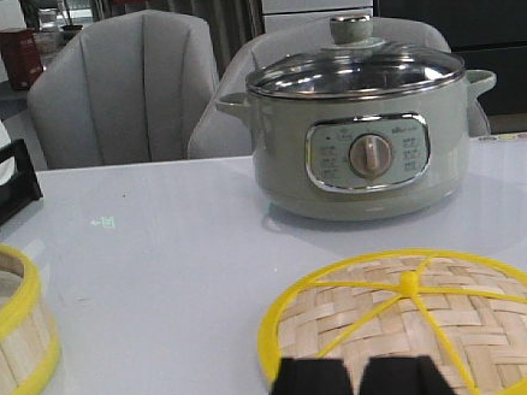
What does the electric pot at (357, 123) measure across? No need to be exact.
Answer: 26 centimetres
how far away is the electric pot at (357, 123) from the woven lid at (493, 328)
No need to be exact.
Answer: 25 centimetres
